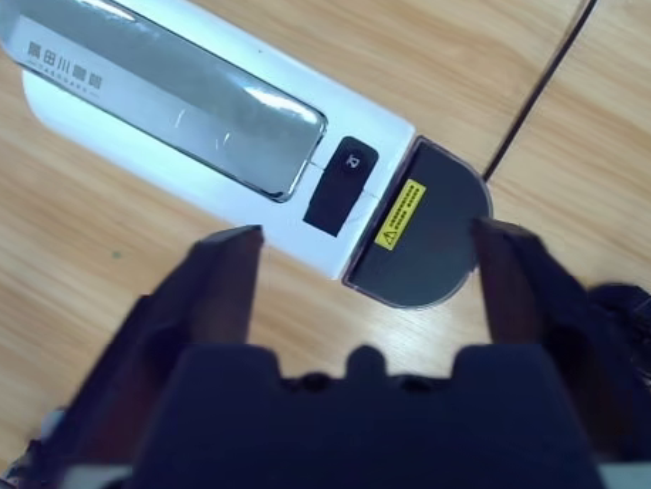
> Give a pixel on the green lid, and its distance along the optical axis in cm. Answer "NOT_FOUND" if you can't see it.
NOT_FOUND
> Does this frame include the black tank lid?
Yes.
